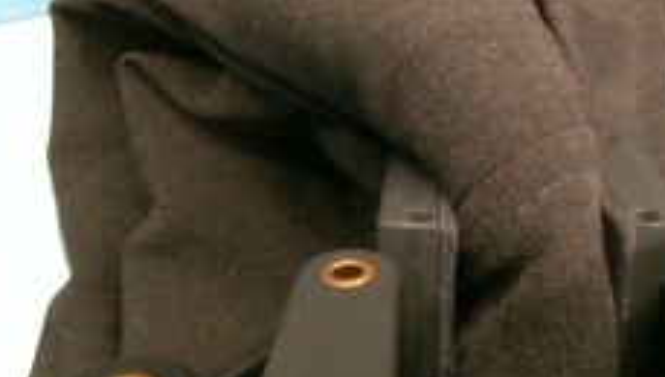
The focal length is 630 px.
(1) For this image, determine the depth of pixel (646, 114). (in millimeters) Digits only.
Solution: 118
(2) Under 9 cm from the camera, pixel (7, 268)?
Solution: No.
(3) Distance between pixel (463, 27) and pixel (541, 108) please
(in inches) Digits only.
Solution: 0.6
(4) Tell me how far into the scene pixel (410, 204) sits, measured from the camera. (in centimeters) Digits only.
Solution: 8.2
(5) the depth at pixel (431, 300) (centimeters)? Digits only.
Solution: 7.9
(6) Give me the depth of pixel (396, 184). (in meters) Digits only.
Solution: 0.087
